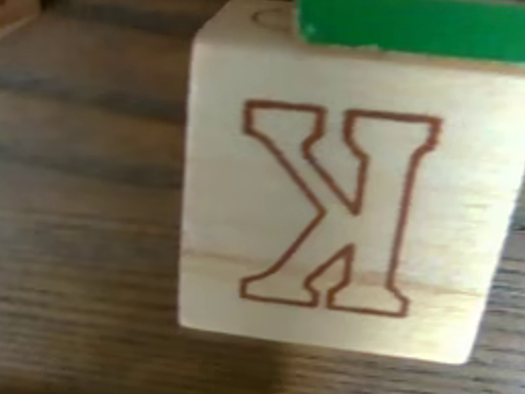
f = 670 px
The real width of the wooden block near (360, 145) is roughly 1.2 inches.
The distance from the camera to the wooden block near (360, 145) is 2.4 inches.
